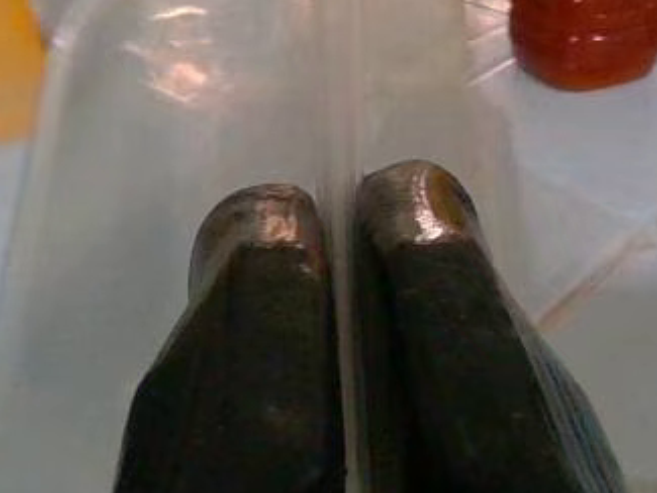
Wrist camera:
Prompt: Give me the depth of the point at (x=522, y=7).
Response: 13.1 inches

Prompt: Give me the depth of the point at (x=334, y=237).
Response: 3.6 inches

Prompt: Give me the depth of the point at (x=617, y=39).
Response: 12.5 inches

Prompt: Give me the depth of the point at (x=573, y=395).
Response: 2.6 inches

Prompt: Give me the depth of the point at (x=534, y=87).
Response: 13.0 inches

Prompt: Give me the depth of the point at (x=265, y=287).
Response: 2.7 inches

